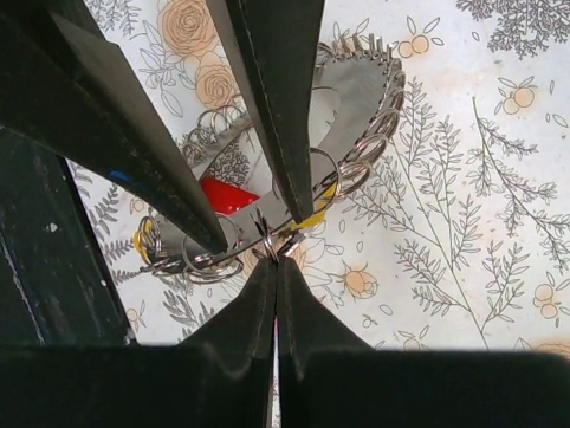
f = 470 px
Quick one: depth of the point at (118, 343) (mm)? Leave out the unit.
311
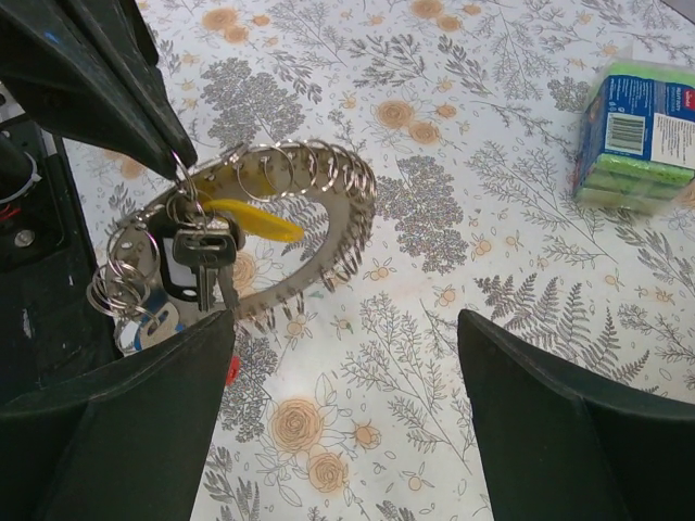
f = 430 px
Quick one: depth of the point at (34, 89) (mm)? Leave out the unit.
160
